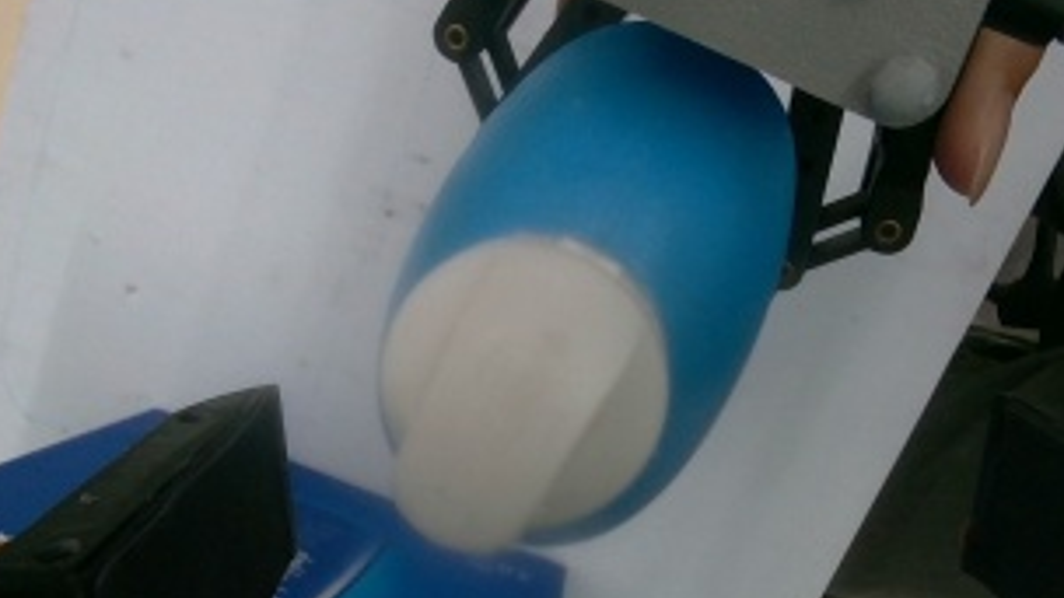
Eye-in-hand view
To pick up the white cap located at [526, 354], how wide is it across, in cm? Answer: About 3.3cm.
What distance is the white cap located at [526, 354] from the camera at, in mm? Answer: About 83mm.
